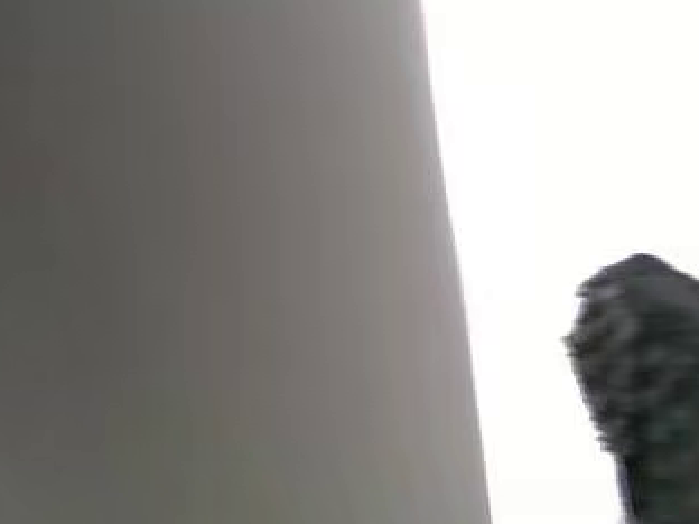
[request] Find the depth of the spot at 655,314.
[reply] 3.2 in
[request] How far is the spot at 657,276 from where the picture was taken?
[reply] 3.4 in
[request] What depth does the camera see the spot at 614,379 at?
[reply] 3.3 in
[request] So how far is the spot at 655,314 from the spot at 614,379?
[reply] 0.3 in
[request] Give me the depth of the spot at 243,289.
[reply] 1.4 in
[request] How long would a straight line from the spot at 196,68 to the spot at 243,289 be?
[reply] 0.4 in
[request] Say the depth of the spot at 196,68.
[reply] 1.3 in
